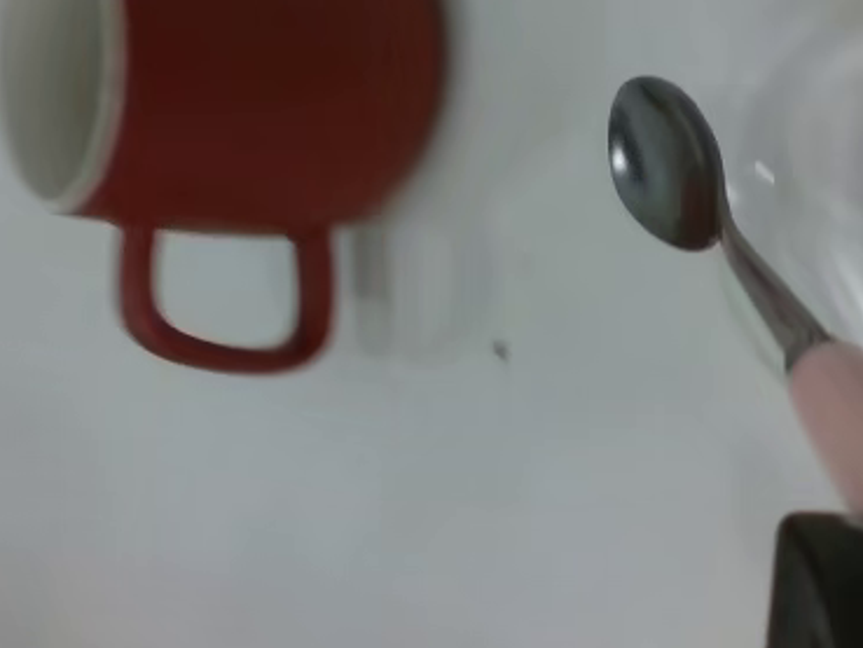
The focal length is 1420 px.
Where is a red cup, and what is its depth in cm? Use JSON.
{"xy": [223, 29], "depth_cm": 31.0}
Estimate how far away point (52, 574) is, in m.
0.576
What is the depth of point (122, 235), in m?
0.337
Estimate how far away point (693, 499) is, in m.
0.293
